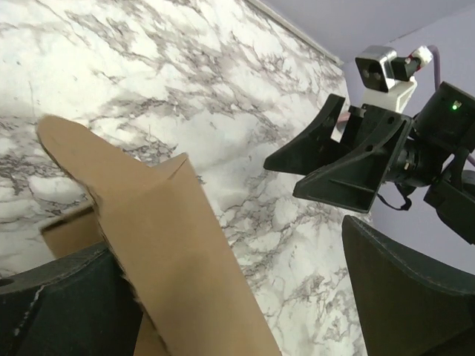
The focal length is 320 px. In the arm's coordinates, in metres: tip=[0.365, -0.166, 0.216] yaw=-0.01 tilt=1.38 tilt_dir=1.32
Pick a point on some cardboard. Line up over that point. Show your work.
Cardboard: at (151, 213)
Spot straight below the gripper: (70, 262)
Offset right in the picture ~ -0.049 m (measured in the arm's xy plane; from this camera angle, the point appears right of the landing spot)
Offset up in the picture ~ -0.006 m (measured in the arm's xy plane; from this camera angle, the point appears above the landing spot)
Picture right, in the arm's axes = (cos(yaw), sin(yaw)) = (cos(-0.01), sin(-0.01)) = (1.000, -0.010)
Picture up, in the arm's axes = (-sin(yaw), cos(yaw)) = (0.010, 1.000)
Move = offset right * picture right + offset up * picture up = -0.049 * (1.000, -0.010) + (-0.006) * (0.010, 1.000) = (-0.049, -0.006) m
Target = tip + move = (0.365, -0.166) + (-0.049, -0.006) = (0.316, -0.172) m
Distance to move = sqrt((-0.049)**2 + (-0.006)**2) = 0.049 m
Lined up already (within 0.02 m)? 0.049 >= 0.02, so no
